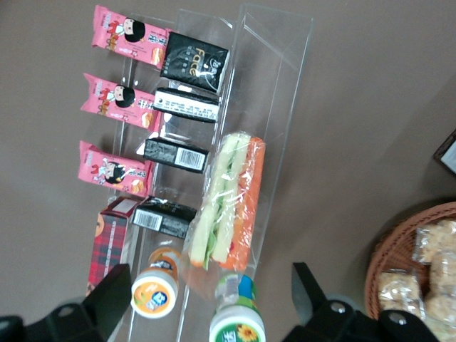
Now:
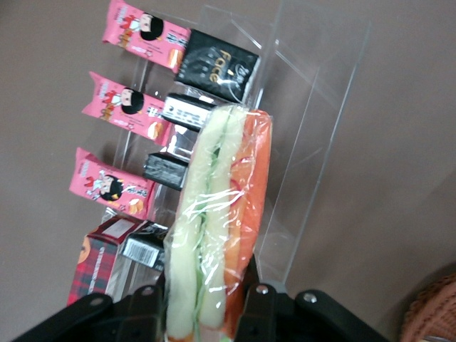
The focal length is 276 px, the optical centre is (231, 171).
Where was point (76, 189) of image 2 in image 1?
[84, 177]
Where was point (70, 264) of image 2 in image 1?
[83, 244]
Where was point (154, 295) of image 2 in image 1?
on the gripper
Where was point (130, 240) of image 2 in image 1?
[138, 210]
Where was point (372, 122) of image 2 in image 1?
[332, 97]
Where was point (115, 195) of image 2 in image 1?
[119, 178]
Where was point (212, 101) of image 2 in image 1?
[193, 90]
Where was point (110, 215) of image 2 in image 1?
[114, 197]
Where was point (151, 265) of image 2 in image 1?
[157, 229]
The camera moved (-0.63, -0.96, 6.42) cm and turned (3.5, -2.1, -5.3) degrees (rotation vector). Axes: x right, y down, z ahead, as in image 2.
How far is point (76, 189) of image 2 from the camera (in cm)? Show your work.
Same point in image 1: (84, 177)
Lens distortion: small
Without the rotation = (84, 177) rotated by (-3.5, 2.1, 5.3) degrees = (96, 181)
Parallax in x = 96 - 76 = 20 px
Pixels from centre = 96 - 231 = -135 px
Depth = (focal length * move right - pixels from centre * move ahead) / parallax = (276 * (-0.63) - (-135) * 6.42) / 20 = (-173.88 - (-866.7)) / 20 = 692.82 / 20 = 34.6 cm
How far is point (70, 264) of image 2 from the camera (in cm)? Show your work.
Same point in image 1: (83, 244)
Lens distortion: small
Without the rotation = (83, 244) rotated by (-3.5, 2.1, 5.3) degrees = (87, 247)
Parallax in x = 87 - 70 = 17 px
Pixels from centre = 87 - 231 = -144 px
Depth = (focal length * move right - pixels from centre * move ahead) / parallax = (276 * (-0.63) - (-144) * 6.42) / 17 = (-173.88 - (-924.48)) / 17 = 750.6 / 17 = 44.2 cm
